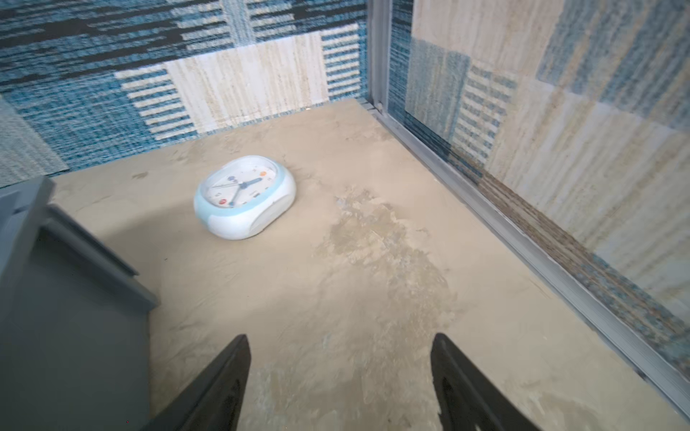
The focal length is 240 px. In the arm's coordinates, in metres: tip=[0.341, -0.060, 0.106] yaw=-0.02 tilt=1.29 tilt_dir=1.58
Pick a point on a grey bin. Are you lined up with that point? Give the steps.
Grey bin: pixel (75, 304)
Where the gripper would land if it went straight down: (356, 408)
Error right in the image: about -0.156 m
Error up in the image: about 0.032 m
Image right, in the arm's axes = (cos(yaw), sin(yaw)) = (cos(-0.02), sin(-0.02)) = (1.000, -0.020)
Image up, in the arm's axes = (-sin(yaw), cos(yaw)) = (0.020, 1.000)
Move = error right * image right + error up * image up = -0.156 * (1.000, -0.020) + 0.032 * (0.020, 1.000) = (-0.155, 0.035) m
New position = tip + move = (0.341, -0.060) + (-0.155, 0.035) = (0.186, -0.025) m
Length of the move = sqrt((-0.155)^2 + 0.035^2) = 0.159 m
Lined up (within 0.02 m)? 0.159 >= 0.02, so no
